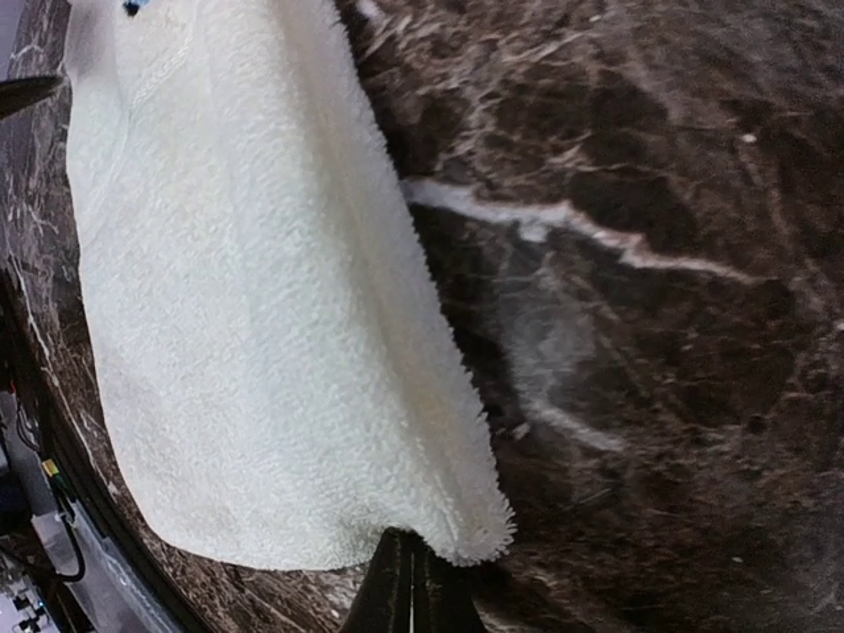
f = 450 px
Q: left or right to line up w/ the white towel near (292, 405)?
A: Left.
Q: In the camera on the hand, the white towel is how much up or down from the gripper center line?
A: Up: 2.6 cm.
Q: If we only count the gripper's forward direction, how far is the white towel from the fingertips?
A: 1.9 cm.
